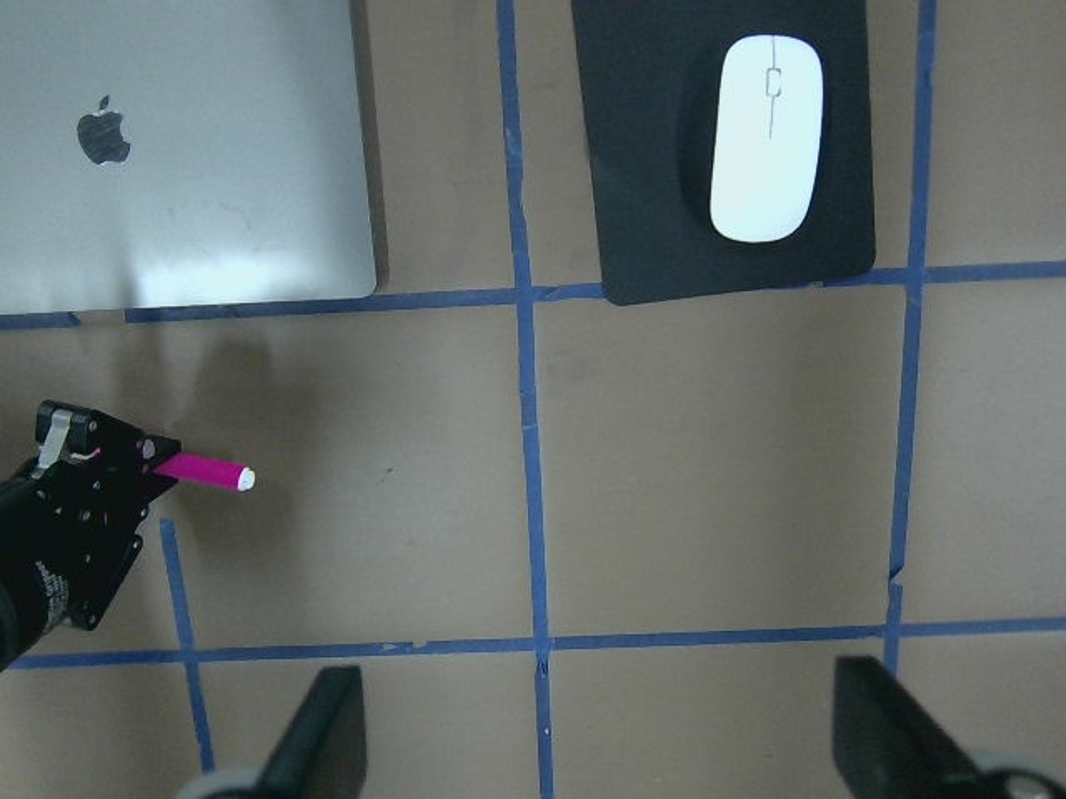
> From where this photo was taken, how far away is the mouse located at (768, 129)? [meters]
The mouse located at (768, 129) sits about 0.433 m away.
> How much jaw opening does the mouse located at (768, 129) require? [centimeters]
Probably around 6.0 cm.
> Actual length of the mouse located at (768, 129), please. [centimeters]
Around 11.4 cm, longest side.
